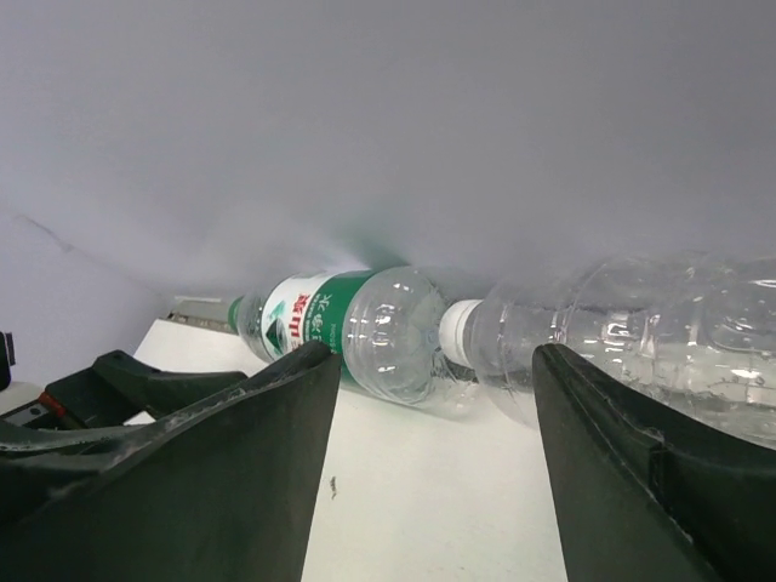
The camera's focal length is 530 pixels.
Is the gripper located right or left of the green-and-white label at pixel (311, 297) in the camera view?
A: left B: right
B
Does moving the gripper forward 10cm result in the fingertips passing the green-and-white label at pixel (311, 297)?
A: Yes B: No
A
